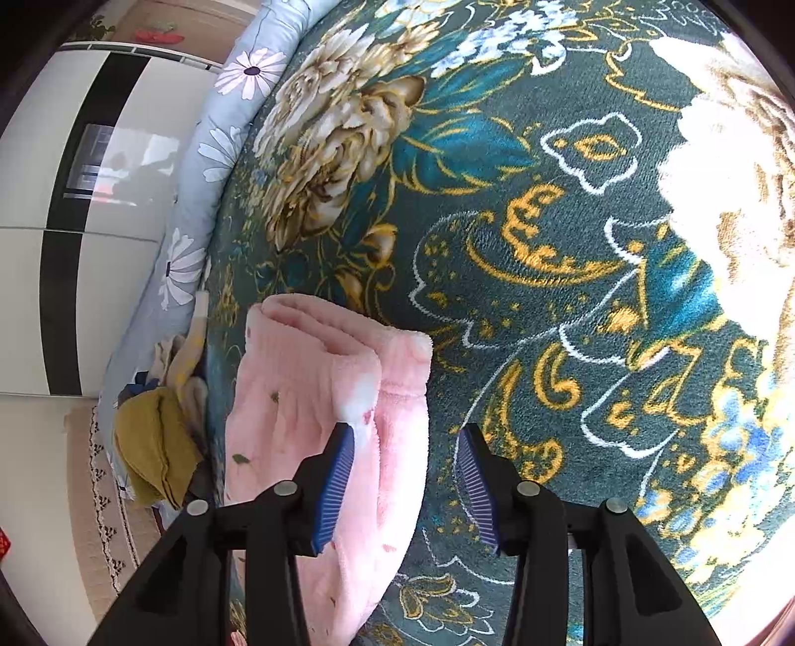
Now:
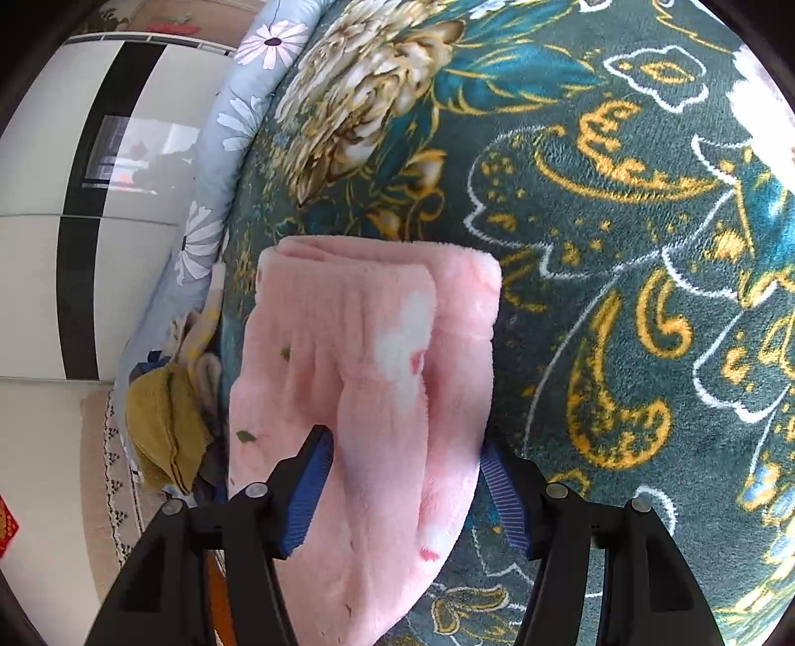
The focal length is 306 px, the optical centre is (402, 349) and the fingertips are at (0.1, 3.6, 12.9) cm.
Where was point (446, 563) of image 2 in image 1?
[406, 557]
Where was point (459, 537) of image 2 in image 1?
[413, 536]
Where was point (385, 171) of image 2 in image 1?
[349, 237]
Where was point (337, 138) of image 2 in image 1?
[310, 192]
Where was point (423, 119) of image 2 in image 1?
[381, 190]
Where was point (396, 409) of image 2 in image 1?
[357, 450]
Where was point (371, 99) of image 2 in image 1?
[339, 156]
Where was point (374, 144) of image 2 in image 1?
[341, 207]
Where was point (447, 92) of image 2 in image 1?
[403, 164]
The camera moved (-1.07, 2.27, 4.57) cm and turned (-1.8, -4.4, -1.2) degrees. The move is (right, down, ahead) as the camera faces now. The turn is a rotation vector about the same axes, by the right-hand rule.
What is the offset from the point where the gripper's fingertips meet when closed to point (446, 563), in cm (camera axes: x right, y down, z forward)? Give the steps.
Match in image 1: (406, 557)
Lens distortion: too large to triangulate
Depth ≈ 13.7 cm
Right of the camera ≈ 2.4 cm
Down from the camera ≈ 11.8 cm
From the fingertips = (right, down, depth) − fingertips = (2.4, 11.8, 13.7) − (0.1, 3.6, 12.9) = (2.3, 8.2, 0.8) cm
Between the fingers? no
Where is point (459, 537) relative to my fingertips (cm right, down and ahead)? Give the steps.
Match in image 1: (413, 536)
Lens distortion: too large to triangulate
Depth ≈ 13.4 cm
Right of the camera ≈ 2.9 cm
Down from the camera ≈ 9.7 cm
From the fingertips = (right, down, depth) − fingertips = (2.9, 9.7, 13.4) − (0.1, 3.6, 12.9) = (2.8, 6.1, 0.5) cm
Between the fingers? no
